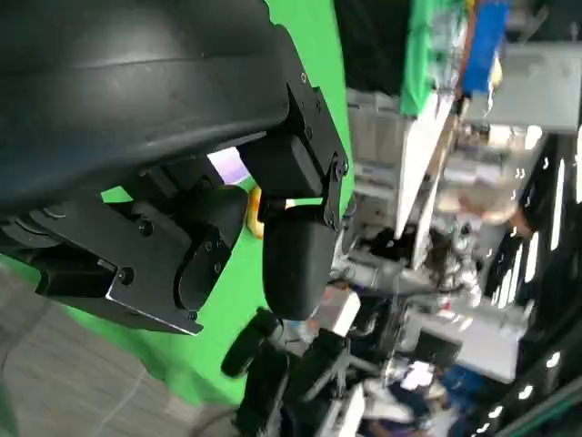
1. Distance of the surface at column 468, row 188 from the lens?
roughly 3.663 m
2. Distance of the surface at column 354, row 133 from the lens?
roughly 1.441 m
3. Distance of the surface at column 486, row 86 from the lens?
roughly 1.061 m
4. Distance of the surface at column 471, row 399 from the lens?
roughly 4.152 m
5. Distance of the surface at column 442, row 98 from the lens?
roughly 1.746 m
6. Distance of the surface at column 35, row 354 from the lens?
roughly 1.083 m
